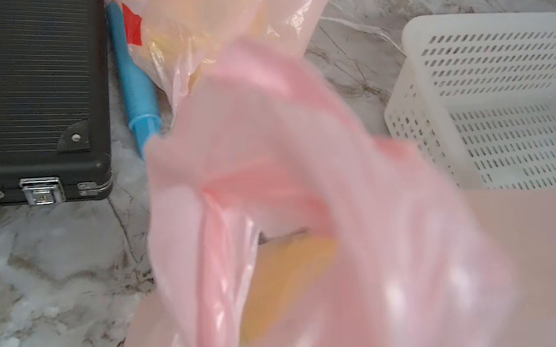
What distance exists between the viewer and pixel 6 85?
273mm

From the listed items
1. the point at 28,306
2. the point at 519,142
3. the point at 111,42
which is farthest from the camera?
the point at 519,142

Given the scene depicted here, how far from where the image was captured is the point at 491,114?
0.53 meters

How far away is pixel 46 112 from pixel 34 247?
10.2cm

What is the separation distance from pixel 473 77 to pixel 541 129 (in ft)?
0.43

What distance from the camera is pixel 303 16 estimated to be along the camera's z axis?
12.68 inches

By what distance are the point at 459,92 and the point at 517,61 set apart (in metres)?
0.07

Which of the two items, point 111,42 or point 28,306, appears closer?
point 28,306

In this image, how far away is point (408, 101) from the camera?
0.41 metres

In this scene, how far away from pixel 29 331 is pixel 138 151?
0.16 metres

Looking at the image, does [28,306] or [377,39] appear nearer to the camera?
[28,306]

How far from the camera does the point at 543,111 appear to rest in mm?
567

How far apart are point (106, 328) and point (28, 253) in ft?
0.28

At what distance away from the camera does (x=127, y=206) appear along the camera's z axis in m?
0.33

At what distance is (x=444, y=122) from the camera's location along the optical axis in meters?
0.35

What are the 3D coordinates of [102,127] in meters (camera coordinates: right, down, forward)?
(-0.139, -0.034, 0.290)

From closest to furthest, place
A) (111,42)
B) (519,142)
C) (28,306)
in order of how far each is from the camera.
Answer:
(28,306) → (111,42) → (519,142)

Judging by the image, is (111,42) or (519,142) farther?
(519,142)

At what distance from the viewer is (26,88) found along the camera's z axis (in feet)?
0.91

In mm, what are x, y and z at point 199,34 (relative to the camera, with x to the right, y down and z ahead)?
(-63, -101, 298)

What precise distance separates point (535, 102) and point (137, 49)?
1.695ft

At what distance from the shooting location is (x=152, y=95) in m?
0.35

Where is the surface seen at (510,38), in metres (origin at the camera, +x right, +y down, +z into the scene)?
(0.245, -0.137, 0.466)
